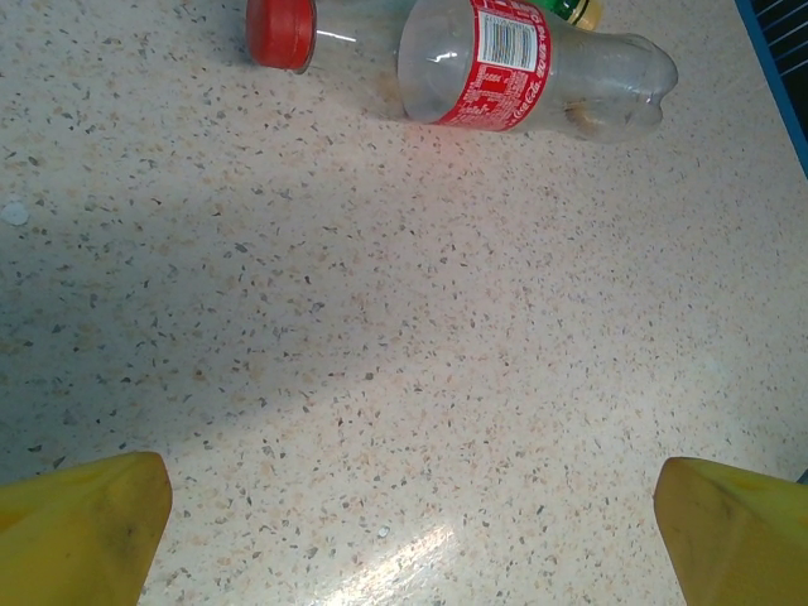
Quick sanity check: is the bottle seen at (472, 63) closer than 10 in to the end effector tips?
Yes

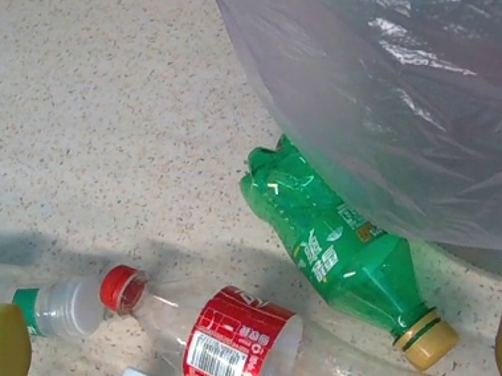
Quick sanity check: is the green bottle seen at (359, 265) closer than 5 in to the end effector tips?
No

